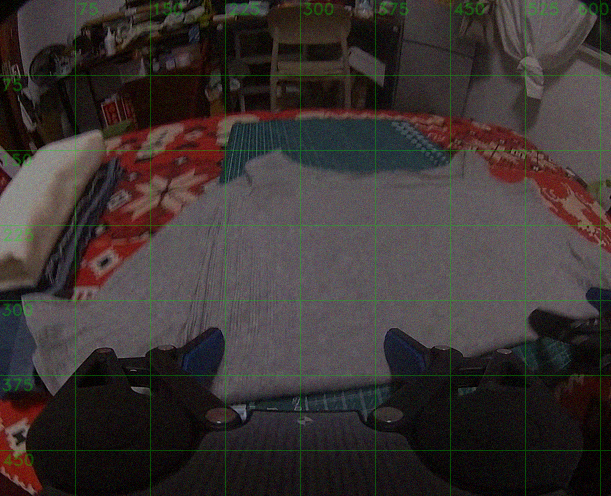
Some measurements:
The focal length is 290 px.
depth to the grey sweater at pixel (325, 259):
0.19 m.
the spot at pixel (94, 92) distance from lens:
1.39 m.
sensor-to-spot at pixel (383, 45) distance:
1.23 m.
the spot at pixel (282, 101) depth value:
1.44 m.
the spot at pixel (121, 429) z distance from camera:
0.05 m.
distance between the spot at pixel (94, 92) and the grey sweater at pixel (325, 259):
2.40 m.
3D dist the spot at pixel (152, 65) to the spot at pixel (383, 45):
1.36 m.
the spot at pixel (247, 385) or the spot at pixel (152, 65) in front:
The spot at pixel (247, 385).
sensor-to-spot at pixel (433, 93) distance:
1.33 m.
